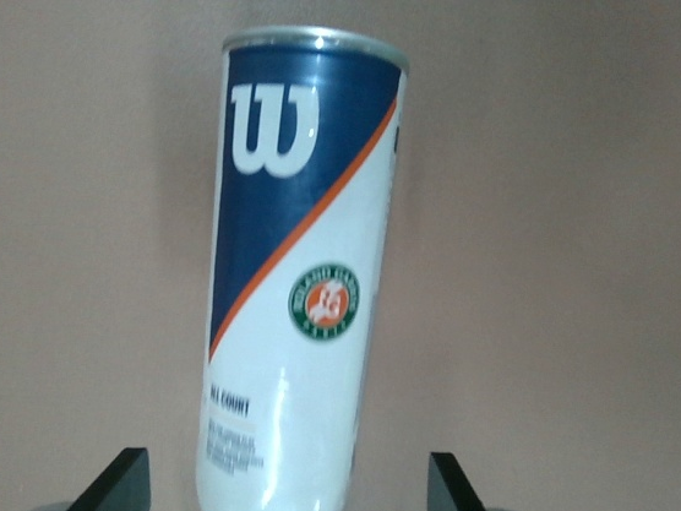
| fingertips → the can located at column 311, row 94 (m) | 0.13 |
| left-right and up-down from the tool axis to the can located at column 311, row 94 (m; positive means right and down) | (0.01, -0.13) |
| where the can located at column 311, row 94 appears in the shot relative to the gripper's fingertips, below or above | above |
